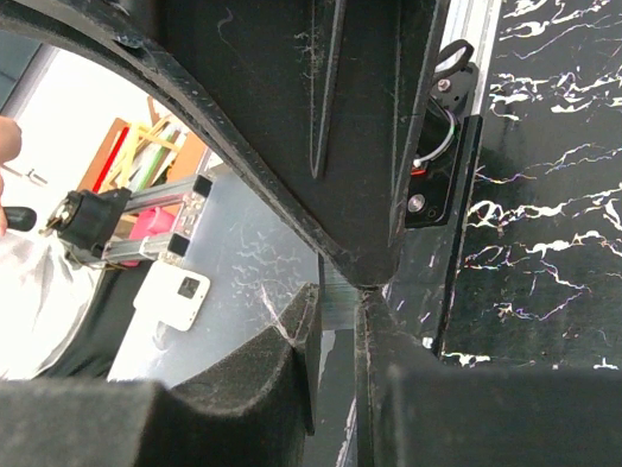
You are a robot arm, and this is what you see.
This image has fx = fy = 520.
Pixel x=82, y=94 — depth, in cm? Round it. 228
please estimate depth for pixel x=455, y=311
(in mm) 432
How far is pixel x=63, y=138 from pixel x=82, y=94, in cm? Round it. 21
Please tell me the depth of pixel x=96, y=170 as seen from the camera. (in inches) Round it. 90
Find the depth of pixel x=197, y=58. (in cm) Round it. 11
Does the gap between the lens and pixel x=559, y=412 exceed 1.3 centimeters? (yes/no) yes
